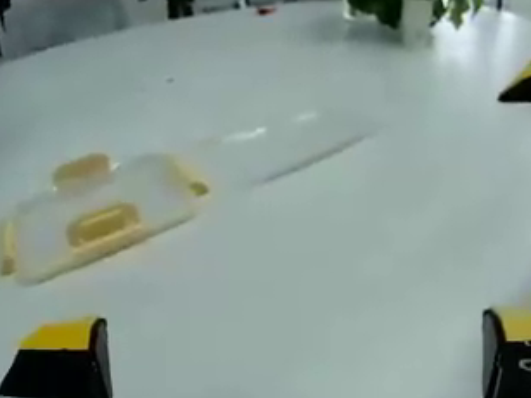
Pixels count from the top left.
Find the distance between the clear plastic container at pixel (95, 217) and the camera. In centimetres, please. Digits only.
24.0

